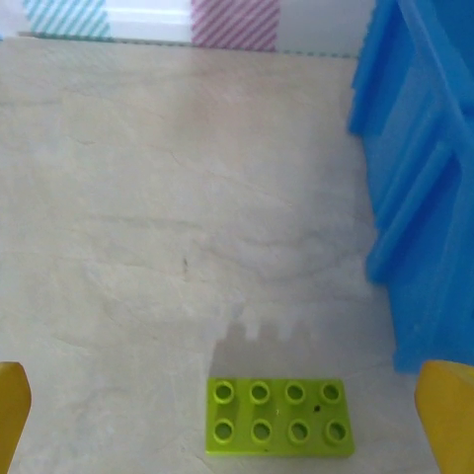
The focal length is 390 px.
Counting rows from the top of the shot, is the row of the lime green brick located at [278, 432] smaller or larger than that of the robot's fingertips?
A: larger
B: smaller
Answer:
A
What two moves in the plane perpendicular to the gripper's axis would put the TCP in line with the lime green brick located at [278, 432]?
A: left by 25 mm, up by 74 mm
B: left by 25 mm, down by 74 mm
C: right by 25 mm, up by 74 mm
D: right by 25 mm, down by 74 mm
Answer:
D
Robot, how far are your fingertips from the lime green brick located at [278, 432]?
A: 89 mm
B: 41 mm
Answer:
A
